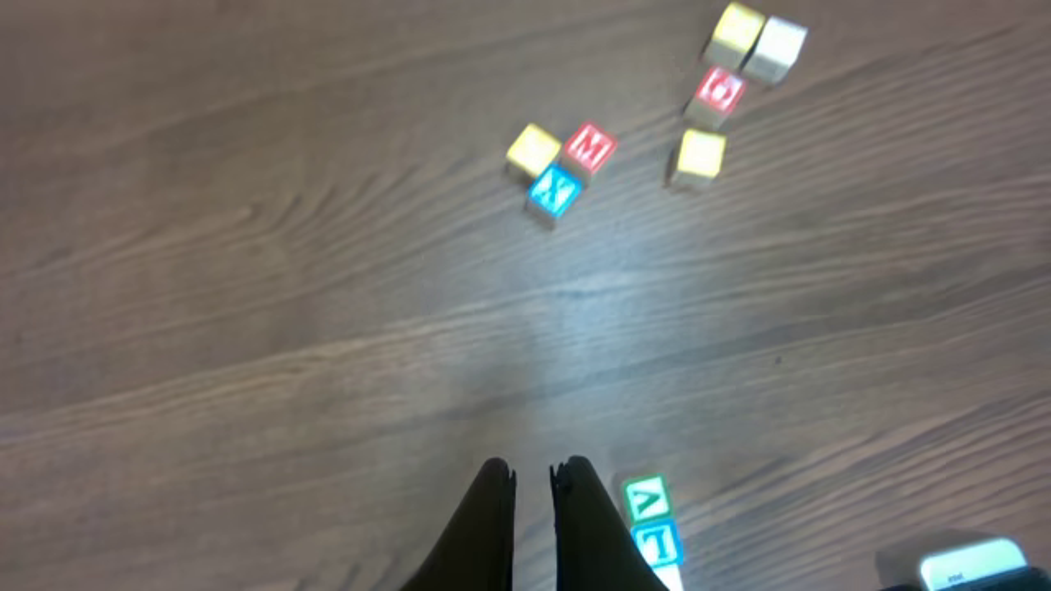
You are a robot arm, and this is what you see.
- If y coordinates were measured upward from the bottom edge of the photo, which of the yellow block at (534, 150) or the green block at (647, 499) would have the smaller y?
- The green block.
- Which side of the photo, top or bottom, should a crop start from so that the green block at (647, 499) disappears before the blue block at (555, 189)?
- Bottom.
